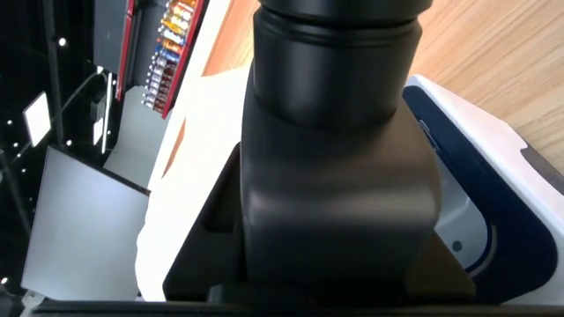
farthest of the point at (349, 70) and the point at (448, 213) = the point at (448, 213)
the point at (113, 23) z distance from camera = 78.3 inches
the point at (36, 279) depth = 28.4 inches
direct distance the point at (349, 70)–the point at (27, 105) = 182.7 inches
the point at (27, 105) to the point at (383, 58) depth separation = 134.8 inches
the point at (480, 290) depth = 3.4 inches
